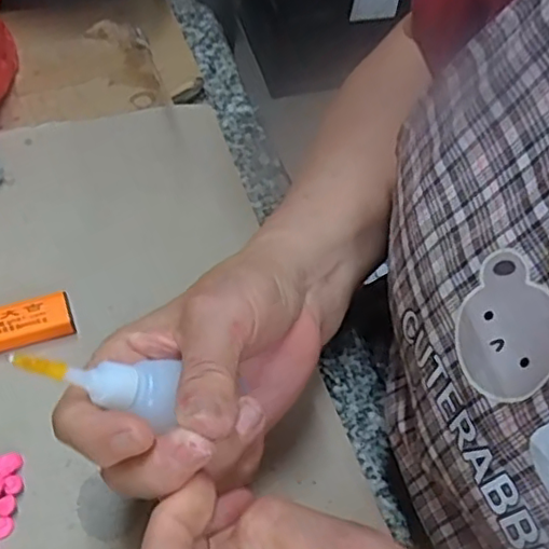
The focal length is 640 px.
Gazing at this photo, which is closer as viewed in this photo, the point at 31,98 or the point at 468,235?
the point at 468,235

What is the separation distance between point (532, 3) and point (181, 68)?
0.963ft

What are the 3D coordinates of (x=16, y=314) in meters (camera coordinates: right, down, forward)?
(-0.136, 0.022, 0.326)

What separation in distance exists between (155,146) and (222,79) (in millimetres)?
95

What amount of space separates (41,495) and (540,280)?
0.755 feet

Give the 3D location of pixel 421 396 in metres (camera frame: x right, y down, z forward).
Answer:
(0.057, 0.050, 0.251)

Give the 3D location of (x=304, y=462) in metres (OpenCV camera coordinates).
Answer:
(0.015, 0.094, 0.306)

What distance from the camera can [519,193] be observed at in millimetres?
232

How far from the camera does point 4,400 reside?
310 mm

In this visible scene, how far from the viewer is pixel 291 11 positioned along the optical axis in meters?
1.57

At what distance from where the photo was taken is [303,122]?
1.72 m

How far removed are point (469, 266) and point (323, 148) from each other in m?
0.15

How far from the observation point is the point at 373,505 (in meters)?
0.30

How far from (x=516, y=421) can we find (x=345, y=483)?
0.398 feet

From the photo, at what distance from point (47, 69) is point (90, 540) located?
34.0cm

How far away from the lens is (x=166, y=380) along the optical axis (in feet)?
0.74

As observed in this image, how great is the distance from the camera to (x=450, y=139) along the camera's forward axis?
0.26m

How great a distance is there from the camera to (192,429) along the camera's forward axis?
0.19m

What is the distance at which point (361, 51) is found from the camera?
1681 mm
